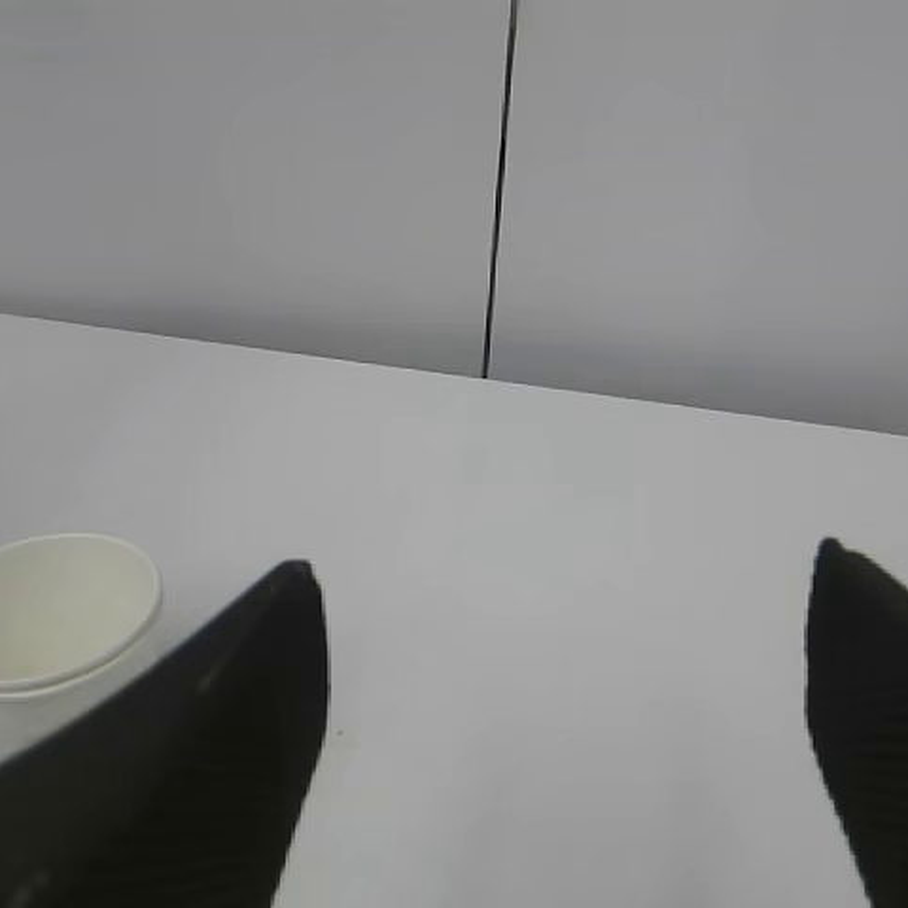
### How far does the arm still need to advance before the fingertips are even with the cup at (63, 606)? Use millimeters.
192 millimeters along the approach axis.

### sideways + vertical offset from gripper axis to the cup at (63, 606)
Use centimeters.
It's 18.3 centimeters left and 13.3 centimeters down in the gripper's frame.

